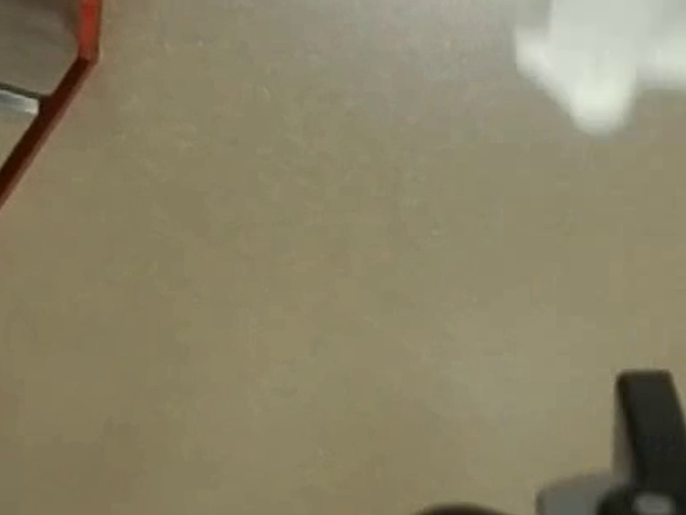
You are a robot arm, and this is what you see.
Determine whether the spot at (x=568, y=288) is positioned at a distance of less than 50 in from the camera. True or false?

False

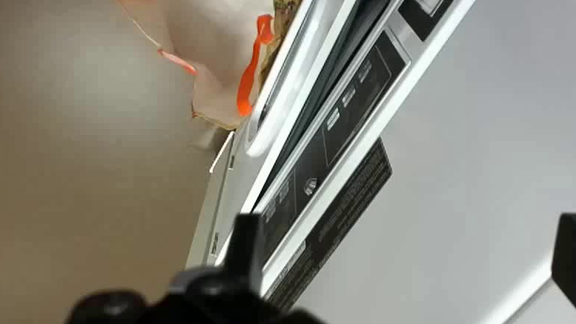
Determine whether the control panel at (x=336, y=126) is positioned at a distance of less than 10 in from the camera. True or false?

False

